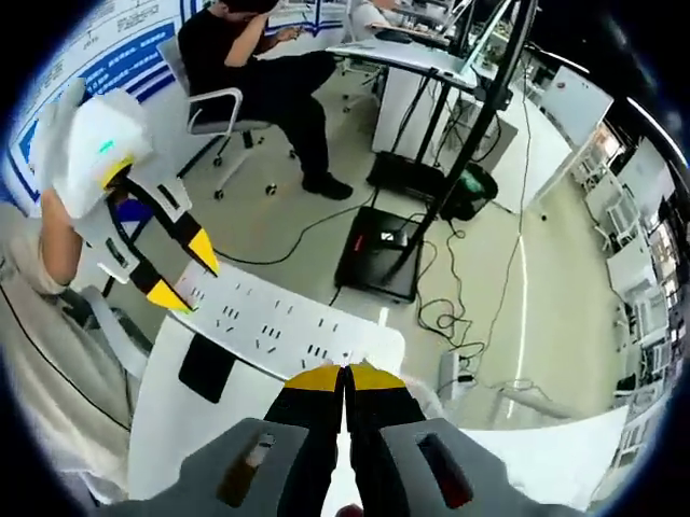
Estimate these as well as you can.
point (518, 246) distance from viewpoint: 122.5 cm
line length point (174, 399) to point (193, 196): 138.8 cm
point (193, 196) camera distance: 115.6 cm
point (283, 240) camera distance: 107.3 cm
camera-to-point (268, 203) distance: 116.7 cm
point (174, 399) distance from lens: 14.5 cm
